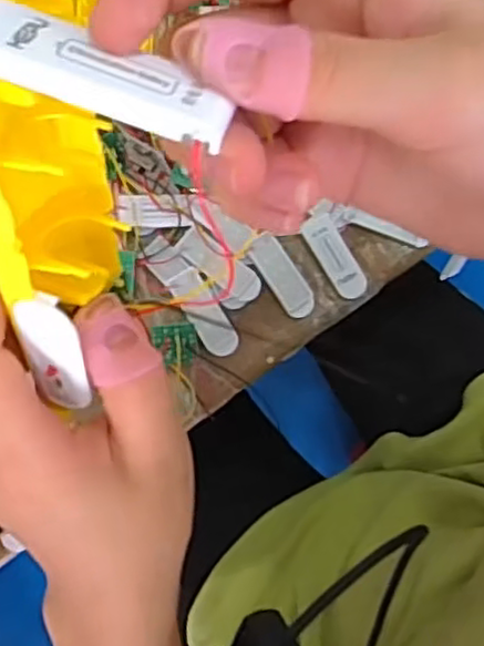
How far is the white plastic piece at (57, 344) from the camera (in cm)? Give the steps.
Edge pixels: (35, 294), (84, 409)
Actual span ≈ 3.6 cm
Span in pixels = √((84 - 35)² + (409 - 294)²) = 125 px
Focal length ≈ 730 px
Distance = focal length · actual span / span in pixels = 730 · 3.6 / 125 = 21.0 cm
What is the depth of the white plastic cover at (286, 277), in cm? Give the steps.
Edge pixels: (257, 238), (308, 316)
Actual span ≈ 5.9 cm
Span in pixels = √((308 - 257)² + (316 - 238)²) = 93 px
Distance = focal length · actual span / span in pixels = 730 · 5.9 / 93 = 46.3 cm
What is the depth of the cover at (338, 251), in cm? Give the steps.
Edge pixels: (311, 217), (360, 298)
Actual span ≈ 6.0 cm
Span in pixels = √((360 - 311)² + (298 - 217)²) = 95 px
Distance = focal length · actual span / span in pixels = 730 · 6.0 / 95 = 46.1 cm
